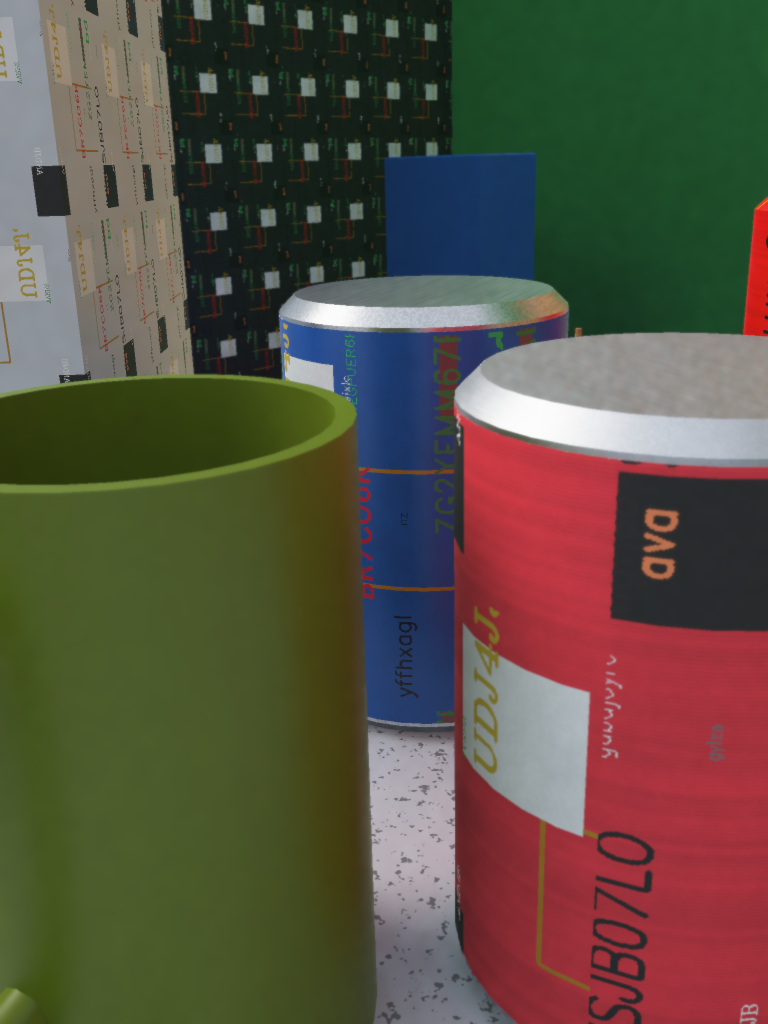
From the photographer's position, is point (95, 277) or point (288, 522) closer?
point (288, 522)

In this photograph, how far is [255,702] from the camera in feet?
0.427

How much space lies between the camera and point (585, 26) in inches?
125.05

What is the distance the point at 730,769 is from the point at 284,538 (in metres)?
0.068

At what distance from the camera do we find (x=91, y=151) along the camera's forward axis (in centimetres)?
28.0

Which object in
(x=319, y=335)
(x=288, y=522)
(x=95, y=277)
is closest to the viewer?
(x=288, y=522)

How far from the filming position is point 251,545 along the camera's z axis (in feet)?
0.405

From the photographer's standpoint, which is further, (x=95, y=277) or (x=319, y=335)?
(x=95, y=277)

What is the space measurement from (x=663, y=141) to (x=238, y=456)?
3.249 m

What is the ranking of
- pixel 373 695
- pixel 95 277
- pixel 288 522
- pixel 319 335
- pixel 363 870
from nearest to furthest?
pixel 288 522 → pixel 363 870 → pixel 319 335 → pixel 373 695 → pixel 95 277

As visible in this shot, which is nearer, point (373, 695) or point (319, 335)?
point (319, 335)

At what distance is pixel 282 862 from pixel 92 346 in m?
0.178

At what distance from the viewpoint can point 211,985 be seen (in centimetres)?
14.0

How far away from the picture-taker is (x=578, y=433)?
130 millimetres

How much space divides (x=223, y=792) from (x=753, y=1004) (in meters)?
0.087

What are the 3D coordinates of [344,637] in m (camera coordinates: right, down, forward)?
(-0.006, 0.018, 0.143)

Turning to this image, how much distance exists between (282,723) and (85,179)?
19.5 centimetres

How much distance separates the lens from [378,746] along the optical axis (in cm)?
25.7

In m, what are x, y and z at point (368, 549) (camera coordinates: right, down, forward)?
(-0.004, 0.009, 0.245)

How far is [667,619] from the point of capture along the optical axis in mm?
131

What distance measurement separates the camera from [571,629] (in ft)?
0.452

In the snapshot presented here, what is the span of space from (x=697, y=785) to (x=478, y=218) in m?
2.220

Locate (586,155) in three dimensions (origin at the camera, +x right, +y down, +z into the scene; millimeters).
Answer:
(664, -1168, 3288)
